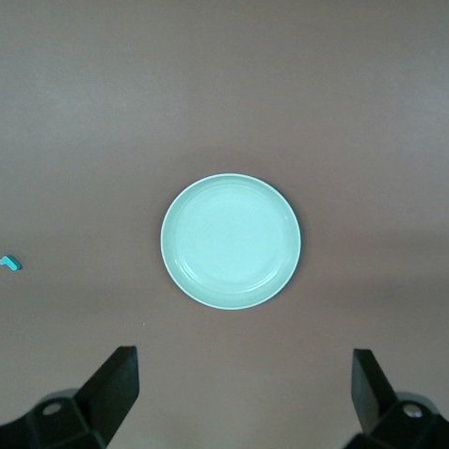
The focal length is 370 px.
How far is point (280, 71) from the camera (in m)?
0.500
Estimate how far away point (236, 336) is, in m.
0.570
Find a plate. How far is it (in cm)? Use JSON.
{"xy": [231, 237], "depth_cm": 53.5}
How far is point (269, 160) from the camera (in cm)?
52.2
